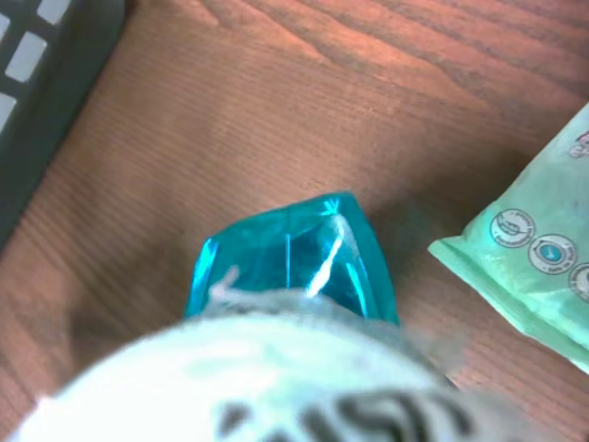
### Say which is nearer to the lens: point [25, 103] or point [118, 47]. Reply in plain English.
Point [25, 103] is closest.

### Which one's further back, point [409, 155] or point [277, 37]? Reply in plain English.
Point [277, 37] is more distant.

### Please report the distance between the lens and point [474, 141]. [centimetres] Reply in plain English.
17.9 cm, roughly.

